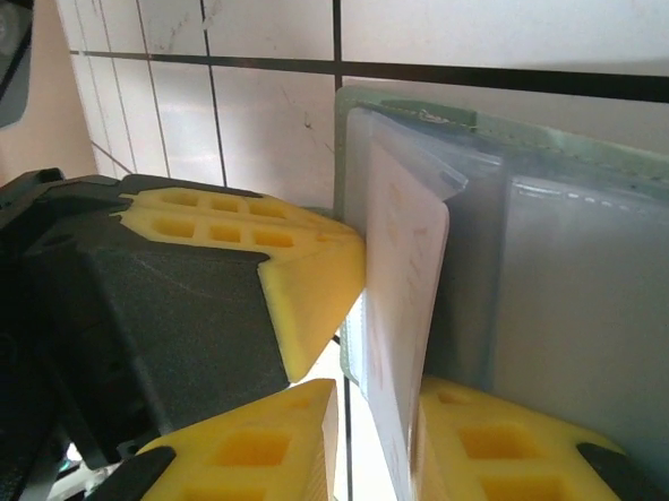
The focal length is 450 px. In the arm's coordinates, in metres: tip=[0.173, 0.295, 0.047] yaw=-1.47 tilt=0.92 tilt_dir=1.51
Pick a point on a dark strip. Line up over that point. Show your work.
Dark strip: pixel (209, 59)
Where the gripper would land: (404, 381)
Gap right in the image ≈ -0.152 m
Gap up in the image ≈ 0.074 m
Image right, in the arm's axes = (cos(yaw), sin(yaw)) = (cos(-1.47), sin(-1.47)) = (0.101, -0.995)
Image up, in the arm's axes = (-sin(yaw), cos(yaw)) = (0.995, 0.101)
Move = gap right * image right + gap up * image up = -0.152 * (0.101, -0.995) + 0.074 * (0.995, 0.101) = (0.058, 0.159) m
Target = tip + move = (0.173, 0.295) + (0.058, 0.159) = (0.231, 0.454) m
Length of the move = sqrt(0.058^2 + 0.159^2) = 0.169 m
Lined up already (within 0.02 m)? 0.169 >= 0.02, so no
